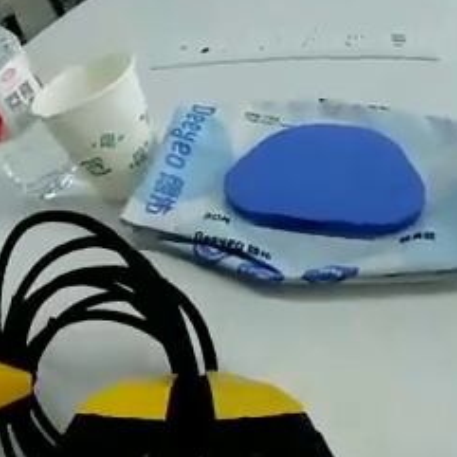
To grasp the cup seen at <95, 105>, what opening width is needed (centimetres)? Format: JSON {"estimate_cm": 6}
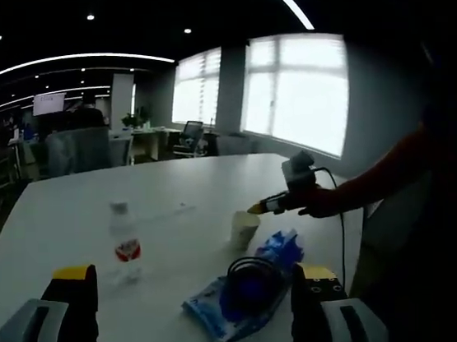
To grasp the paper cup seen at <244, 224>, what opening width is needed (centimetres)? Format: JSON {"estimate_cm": 6}
